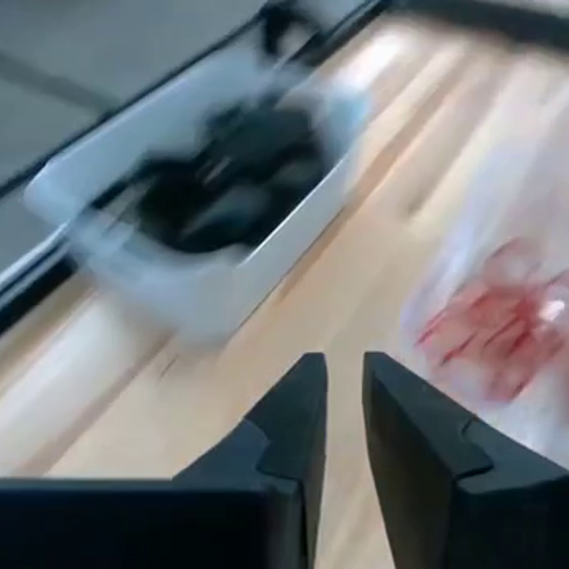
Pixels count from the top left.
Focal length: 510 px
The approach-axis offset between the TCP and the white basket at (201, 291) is 0.16 metres.
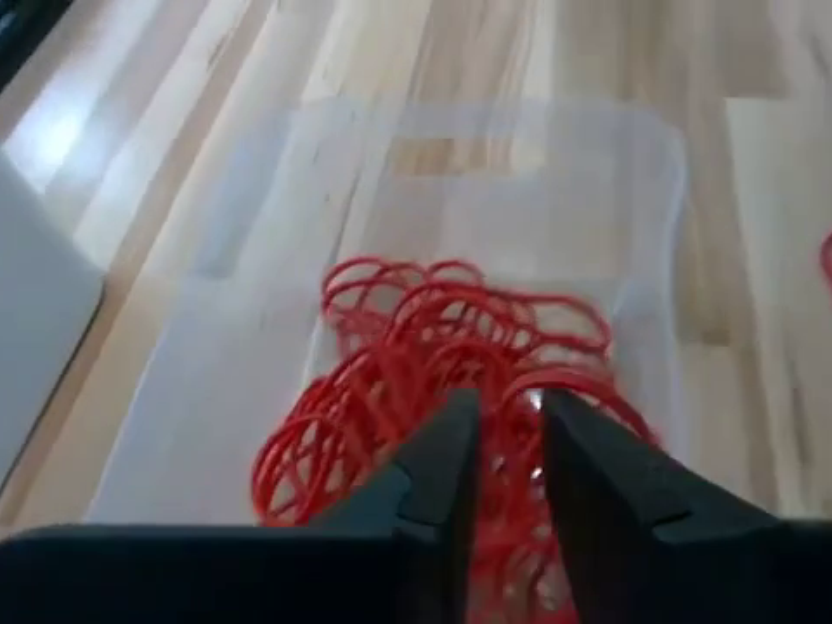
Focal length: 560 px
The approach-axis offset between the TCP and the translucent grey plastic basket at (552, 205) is 0.16 metres.
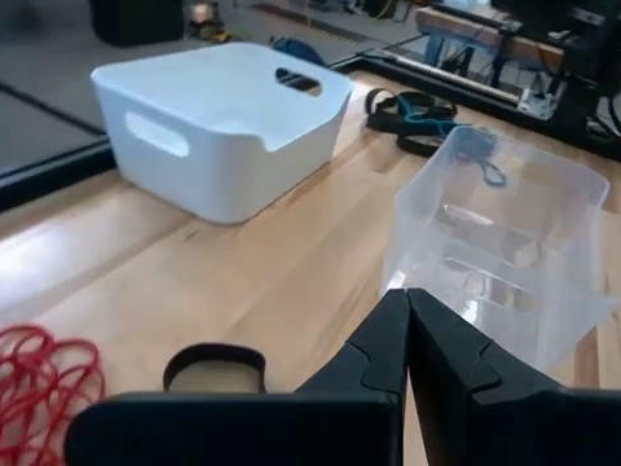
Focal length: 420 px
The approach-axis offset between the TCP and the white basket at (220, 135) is 0.18 metres.
